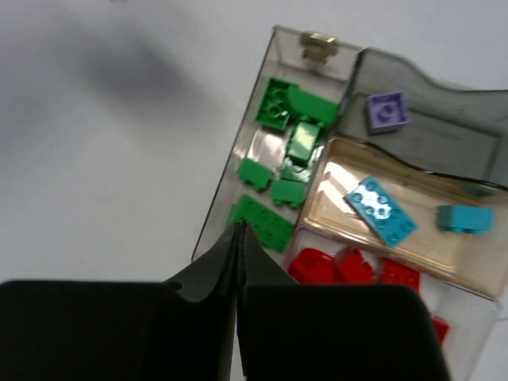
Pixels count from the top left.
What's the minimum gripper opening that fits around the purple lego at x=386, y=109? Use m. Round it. Close to 0.04 m.
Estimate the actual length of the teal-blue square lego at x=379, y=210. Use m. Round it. 0.06 m or so.
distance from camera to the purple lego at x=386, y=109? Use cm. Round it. It's about 30 cm away.
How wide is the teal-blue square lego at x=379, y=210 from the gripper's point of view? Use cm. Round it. Looks like 3 cm.
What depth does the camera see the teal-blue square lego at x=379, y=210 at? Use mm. About 286 mm from the camera.
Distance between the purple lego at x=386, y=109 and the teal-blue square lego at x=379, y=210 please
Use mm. roughly 98 mm
